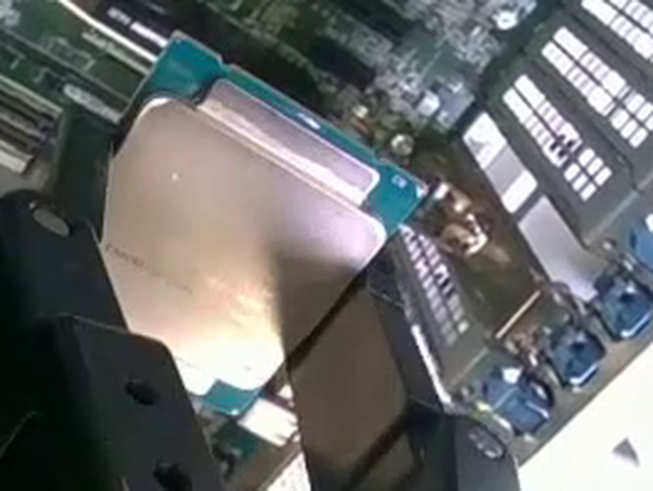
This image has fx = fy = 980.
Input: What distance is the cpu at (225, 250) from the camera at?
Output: approx. 14.7 cm
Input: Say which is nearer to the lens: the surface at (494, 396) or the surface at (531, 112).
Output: the surface at (494, 396)
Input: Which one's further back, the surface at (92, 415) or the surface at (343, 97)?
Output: the surface at (343, 97)
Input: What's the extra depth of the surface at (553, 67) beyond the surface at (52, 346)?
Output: approx. 26.2 cm
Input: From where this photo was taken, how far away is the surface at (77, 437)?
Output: approx. 7.7 cm
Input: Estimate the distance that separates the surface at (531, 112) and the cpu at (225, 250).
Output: approx. 22.3 cm
